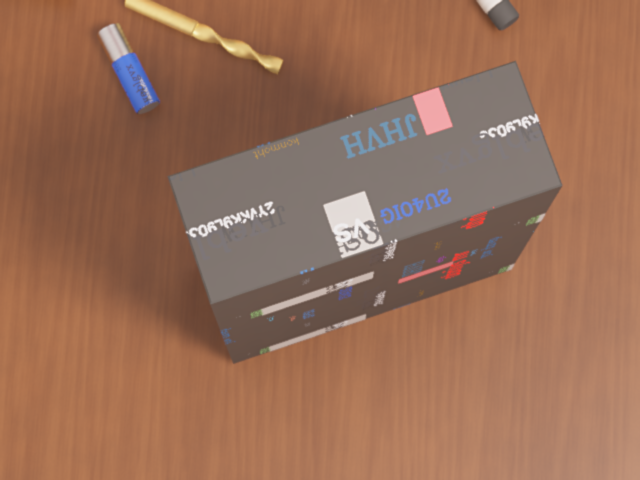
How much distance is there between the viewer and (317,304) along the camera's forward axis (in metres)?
0.880

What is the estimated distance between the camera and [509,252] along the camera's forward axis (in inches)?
36.59

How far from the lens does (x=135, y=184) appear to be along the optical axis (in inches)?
39.61

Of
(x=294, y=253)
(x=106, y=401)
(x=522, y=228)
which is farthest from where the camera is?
(x=106, y=401)

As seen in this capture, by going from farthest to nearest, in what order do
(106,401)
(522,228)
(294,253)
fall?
(106,401) → (522,228) → (294,253)

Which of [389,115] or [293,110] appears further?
[293,110]

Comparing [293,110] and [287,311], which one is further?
[293,110]

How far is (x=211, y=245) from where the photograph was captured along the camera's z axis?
30.73 inches

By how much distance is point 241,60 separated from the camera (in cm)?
101.9

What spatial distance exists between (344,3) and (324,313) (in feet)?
0.657

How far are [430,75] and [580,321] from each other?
159 mm

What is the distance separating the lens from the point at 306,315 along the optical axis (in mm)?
903

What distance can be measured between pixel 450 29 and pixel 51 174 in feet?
0.769

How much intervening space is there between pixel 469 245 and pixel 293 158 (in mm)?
116

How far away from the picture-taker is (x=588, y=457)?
979 millimetres

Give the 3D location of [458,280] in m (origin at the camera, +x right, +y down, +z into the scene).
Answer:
(0.073, 0.021, 0.967)

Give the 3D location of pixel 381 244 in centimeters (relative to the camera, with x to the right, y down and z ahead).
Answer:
(2.6, 0.2, 78.1)

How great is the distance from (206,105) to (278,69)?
4.4cm

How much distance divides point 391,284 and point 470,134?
13.1 cm

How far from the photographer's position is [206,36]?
1.016 m

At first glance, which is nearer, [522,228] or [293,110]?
[522,228]

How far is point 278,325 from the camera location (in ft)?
2.967

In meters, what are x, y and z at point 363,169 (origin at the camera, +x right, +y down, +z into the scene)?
(0.019, -0.030, 0.787)
